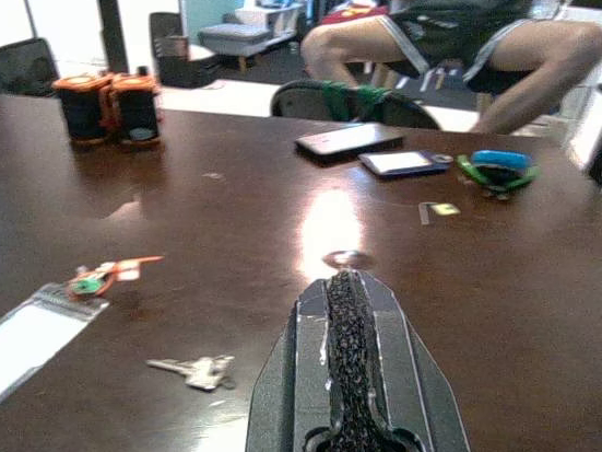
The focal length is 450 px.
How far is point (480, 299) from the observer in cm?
39.3

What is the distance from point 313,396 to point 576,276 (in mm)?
448

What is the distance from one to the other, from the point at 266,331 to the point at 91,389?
128mm

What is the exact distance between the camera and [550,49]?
3.395 ft

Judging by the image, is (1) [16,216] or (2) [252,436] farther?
(1) [16,216]

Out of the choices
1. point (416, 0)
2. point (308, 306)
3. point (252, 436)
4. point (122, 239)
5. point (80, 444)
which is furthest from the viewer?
point (416, 0)

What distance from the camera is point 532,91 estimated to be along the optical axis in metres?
1.04

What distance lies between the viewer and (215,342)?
332 mm

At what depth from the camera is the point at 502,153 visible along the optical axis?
567mm

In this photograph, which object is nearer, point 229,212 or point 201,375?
point 201,375

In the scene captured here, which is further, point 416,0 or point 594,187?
point 416,0

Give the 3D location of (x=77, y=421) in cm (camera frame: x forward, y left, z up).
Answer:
(26.8, 13.8, -12.1)

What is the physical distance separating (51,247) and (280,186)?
270mm

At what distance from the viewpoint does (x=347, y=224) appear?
1.627 feet

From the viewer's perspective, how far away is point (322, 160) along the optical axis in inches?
25.47

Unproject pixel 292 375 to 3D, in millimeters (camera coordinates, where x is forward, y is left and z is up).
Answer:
(75, 1, -26)

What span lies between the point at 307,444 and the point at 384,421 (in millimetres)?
12

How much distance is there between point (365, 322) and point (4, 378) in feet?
1.02

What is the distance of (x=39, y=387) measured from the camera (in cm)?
28.9

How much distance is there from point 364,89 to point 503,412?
0.73 m

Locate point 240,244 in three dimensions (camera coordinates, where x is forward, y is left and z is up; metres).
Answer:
(0.449, 0.061, -0.019)

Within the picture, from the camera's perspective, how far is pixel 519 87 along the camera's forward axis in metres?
1.08

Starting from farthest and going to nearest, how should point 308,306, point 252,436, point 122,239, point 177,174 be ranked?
point 177,174
point 122,239
point 308,306
point 252,436
